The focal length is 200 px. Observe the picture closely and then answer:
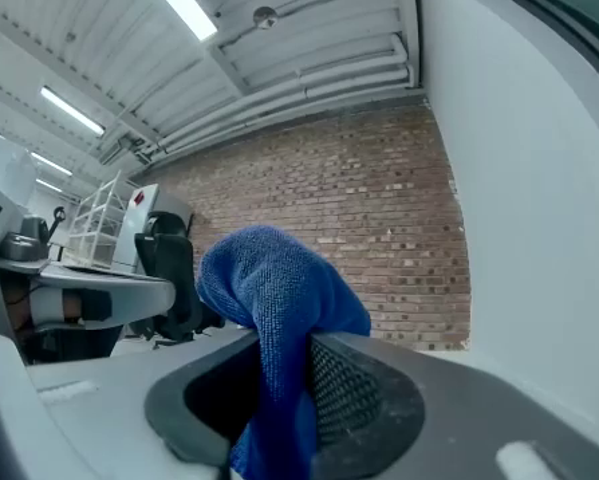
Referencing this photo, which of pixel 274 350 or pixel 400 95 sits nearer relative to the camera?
pixel 274 350

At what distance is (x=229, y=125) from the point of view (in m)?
2.061

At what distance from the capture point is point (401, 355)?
0.227 feet

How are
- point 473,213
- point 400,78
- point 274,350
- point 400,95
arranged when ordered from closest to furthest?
point 274,350 < point 473,213 < point 400,78 < point 400,95

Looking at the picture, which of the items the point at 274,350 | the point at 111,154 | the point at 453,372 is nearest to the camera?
the point at 453,372

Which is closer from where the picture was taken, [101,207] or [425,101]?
[425,101]

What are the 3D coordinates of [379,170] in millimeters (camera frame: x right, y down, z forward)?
(616, -521, 1445)

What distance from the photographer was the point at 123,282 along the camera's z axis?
0.102 meters

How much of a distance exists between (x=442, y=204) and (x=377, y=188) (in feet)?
1.553

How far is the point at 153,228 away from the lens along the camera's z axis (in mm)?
957

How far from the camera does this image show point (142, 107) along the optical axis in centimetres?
207.8

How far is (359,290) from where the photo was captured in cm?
129.5

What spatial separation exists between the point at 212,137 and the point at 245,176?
0.852m

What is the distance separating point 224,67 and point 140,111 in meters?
1.714

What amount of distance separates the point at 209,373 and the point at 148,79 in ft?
10.175

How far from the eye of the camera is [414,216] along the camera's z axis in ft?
4.168

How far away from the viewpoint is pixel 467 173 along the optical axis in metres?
1.015

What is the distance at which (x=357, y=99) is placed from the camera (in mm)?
1683

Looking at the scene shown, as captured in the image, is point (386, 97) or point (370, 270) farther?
point (386, 97)

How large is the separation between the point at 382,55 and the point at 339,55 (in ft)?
1.321

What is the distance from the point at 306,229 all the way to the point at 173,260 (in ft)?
3.115

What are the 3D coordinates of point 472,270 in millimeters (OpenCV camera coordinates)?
(1041, 191, 1020)

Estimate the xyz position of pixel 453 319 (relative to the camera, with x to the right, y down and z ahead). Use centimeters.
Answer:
(92.3, 48.4, 102.2)
